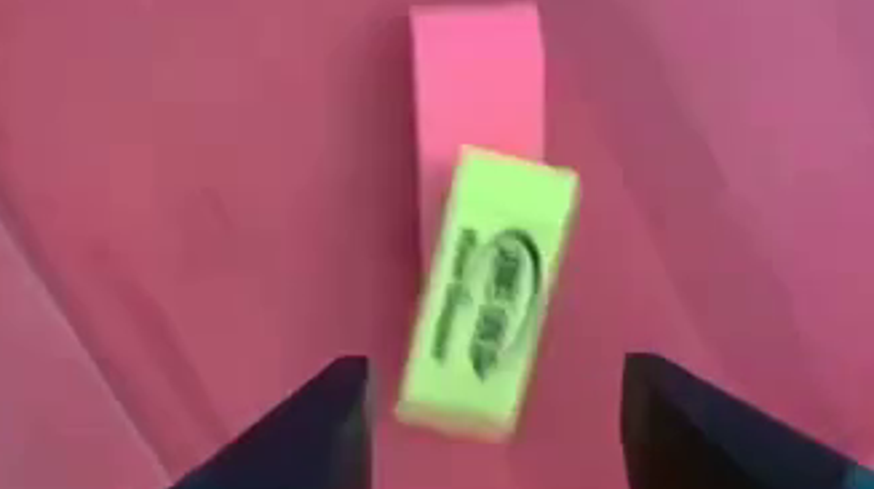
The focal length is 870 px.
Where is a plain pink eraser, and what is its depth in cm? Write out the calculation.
Pixel: (477, 78)
Edges: (414, 136), (542, 130)
Span in the image = √((542 - 414)² + (136 - 130)²) = 128 px
Real span ≈ 2.2 cm
Depth = focal length · real span / span in the image = 870 · 2.2 / 128 = 15.0 cm
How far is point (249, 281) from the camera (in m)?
0.160
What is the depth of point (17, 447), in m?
0.164
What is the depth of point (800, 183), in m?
0.162
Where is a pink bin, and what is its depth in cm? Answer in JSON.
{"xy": [89, 161], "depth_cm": 15.3}
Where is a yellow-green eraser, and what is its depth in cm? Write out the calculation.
Pixel: (490, 295)
Edges: (454, 433), (523, 159)
Span in the image = √((523 - 454)² + (433 - 159)²) = 283 px
Real span ≈ 4.8 cm
Depth = focal length · real span / span in the image = 870 · 4.8 / 283 = 14.8 cm
